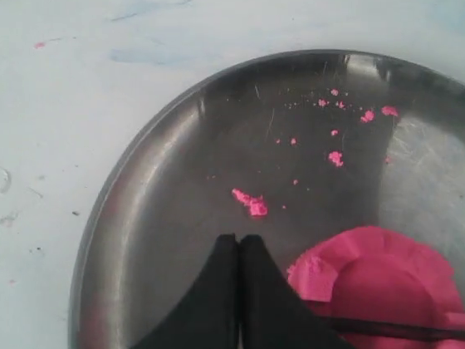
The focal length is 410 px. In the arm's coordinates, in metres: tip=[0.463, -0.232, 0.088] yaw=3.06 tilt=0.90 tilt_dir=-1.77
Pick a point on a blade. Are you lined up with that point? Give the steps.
Blade: pixel (409, 331)
Spot straight below the gripper: (214, 306)
Gap right in the picture ~ 0.066 m
Gap up in the picture ~ -0.013 m
Picture right, in the arm's axes = (cos(yaw), sin(yaw)) = (cos(3.06), sin(3.06)) = (-0.997, 0.082)
Picture up, in the arm's axes = (-sin(yaw), cos(yaw)) = (-0.082, -0.997)
Move = gap right * picture right + gap up * picture up = 0.066 * (-0.997, 0.082) + (-0.013) * (-0.082, -0.997) = (-0.065, 0.018) m
Goal = tip + move = (0.463, -0.232) + (-0.065, 0.018) = (0.398, -0.214) m
Distance to move = sqrt((-0.065)**2 + 0.018**2) = 0.067 m
Lined up (within 0.02 m)? 0.067 >= 0.02, so no
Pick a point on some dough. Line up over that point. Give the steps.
Dough: pixel (384, 291)
Spot straight below the gripper: (214, 306)
Gap right in the picture ~ 0.060 m
Gap up in the picture ~ 0.002 m
Picture right, in the arm's axes = (cos(yaw), sin(yaw)) = (cos(3.06), sin(3.06)) = (-0.997, 0.082)
Picture up, in the arm's axes = (-sin(yaw), cos(yaw)) = (-0.082, -0.997)
Move = gap right * picture right + gap up * picture up = 0.060 * (-0.997, 0.082) + 0.002 * (-0.082, -0.997) = (-0.060, 0.003) m
Goal = tip + move = (0.463, -0.232) + (-0.060, 0.003) = (0.403, -0.229) m
Distance to move = sqrt((-0.060)**2 + 0.003**2) = 0.060 m
Lined up already (within 0.02 m)? 0.060 >= 0.02, so no
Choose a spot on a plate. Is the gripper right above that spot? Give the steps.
Plate: pixel (161, 191)
Spot straight below the gripper: (214, 306)
Gap right in the picture ~ -0.027 m
Gap up in the picture ~ 0.049 m
Picture right, in the arm's axes = (cos(yaw), sin(yaw)) = (cos(3.06), sin(3.06)) = (-0.997, 0.082)
Picture up, in the arm's axes = (-sin(yaw), cos(yaw)) = (-0.082, -0.997)
Move = gap right * picture right + gap up * picture up = -0.027 * (-0.997, 0.082) + 0.049 * (-0.082, -0.997) = (0.023, -0.051) m
Goal = tip + move = (0.463, -0.232) + (0.023, -0.051) = (0.486, -0.283) m
Distance to move = sqrt(0.023**2 + (-0.051)**2) = 0.056 m
Lined up (within 0.02 m)? 0.056 >= 0.02, so no
